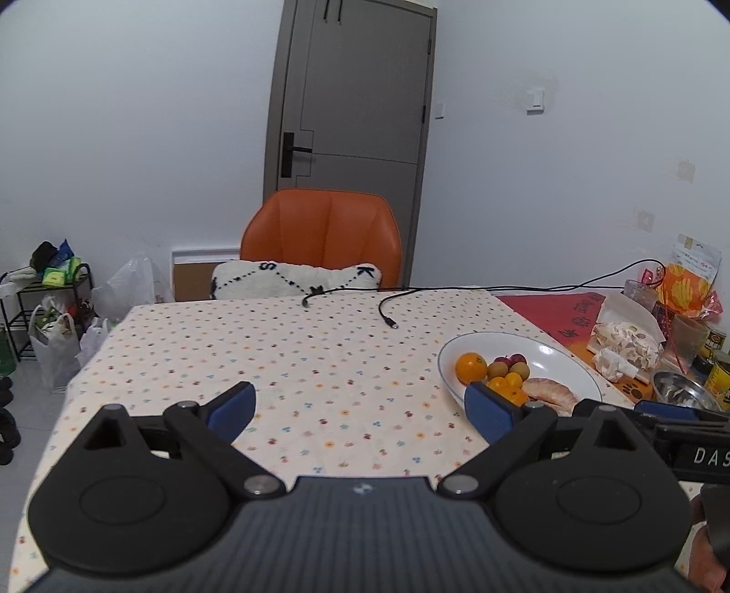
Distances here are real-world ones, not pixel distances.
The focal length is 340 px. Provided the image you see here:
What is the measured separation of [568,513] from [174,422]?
0.096m

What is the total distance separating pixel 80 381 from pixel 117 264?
5.078 ft

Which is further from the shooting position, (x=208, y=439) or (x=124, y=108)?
(x=124, y=108)

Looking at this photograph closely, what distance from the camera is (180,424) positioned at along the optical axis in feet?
0.257

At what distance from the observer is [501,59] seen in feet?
3.570

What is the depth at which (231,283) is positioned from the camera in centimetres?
86.7

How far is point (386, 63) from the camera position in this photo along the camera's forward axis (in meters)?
1.507

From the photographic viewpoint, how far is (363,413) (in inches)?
13.15

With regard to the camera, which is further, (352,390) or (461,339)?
(461,339)

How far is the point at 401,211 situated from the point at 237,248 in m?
0.934

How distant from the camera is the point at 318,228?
100.7 centimetres

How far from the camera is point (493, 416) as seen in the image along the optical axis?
110 millimetres

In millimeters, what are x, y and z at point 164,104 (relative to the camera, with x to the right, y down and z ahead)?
(-978, -987, 1244)

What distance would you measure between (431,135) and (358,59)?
0.591 m

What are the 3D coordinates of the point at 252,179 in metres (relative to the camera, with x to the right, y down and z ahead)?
(-0.554, -0.629, 1.566)

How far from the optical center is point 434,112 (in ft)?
5.404

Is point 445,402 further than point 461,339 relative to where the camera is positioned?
No

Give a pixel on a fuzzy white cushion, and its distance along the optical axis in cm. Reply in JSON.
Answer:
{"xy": [297, 278], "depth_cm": 91.2}
